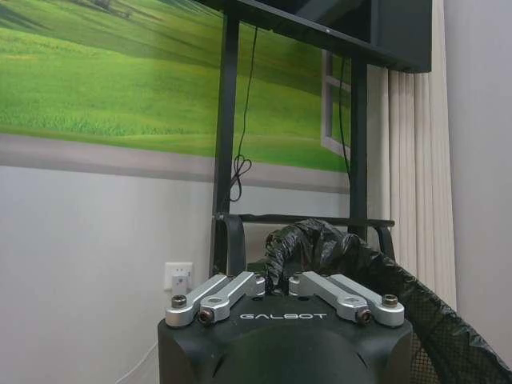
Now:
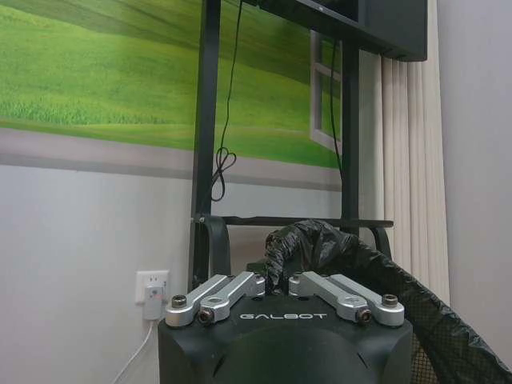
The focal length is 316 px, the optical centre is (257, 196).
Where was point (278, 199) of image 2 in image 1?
[290, 201]
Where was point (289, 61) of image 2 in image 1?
[301, 75]
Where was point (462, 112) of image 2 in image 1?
[468, 119]
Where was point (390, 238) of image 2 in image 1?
[395, 238]
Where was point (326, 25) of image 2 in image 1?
[333, 44]
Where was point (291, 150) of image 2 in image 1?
[303, 156]
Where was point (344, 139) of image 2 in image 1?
[352, 145]
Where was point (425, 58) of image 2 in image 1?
[429, 70]
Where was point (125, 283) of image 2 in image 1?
[155, 272]
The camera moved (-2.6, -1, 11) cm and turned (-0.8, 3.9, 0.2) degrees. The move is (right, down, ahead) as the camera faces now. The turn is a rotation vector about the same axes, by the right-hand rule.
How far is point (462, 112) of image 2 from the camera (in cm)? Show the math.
Same point in image 1: (468, 119)
Lens distortion: small
Without the rotation = (468, 119) rotated by (0.8, -3.9, -0.2) degrees = (439, 117)
Parallax in x = 439 - 462 = -23 px
Pixels from centre = 439 - 257 = 182 px
Depth = (focal length * move right - pixels from centre * move ahead) / parallax = (316 * (-2.6) - 182 * 11) / (-23) = (-821.6 - 2002) / (-23) = -2823.6 / (-23) = 122.8 cm
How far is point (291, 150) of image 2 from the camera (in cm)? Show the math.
Same point in image 1: (303, 156)
Lens distortion: small
Without the rotation = (303, 156) rotated by (0.8, -3.9, -0.2) degrees = (281, 152)
Parallax in x = 281 - 291 = -10 px
Pixels from centre = 281 - 257 = 24 px
Depth = (focal length * move right - pixels from centre * move ahead) / parallax = (316 * (-2.6) - 24 * 11) / (-10) = (-821.6 - 264) / (-10) = -1085.6 / (-10) = 108.6 cm
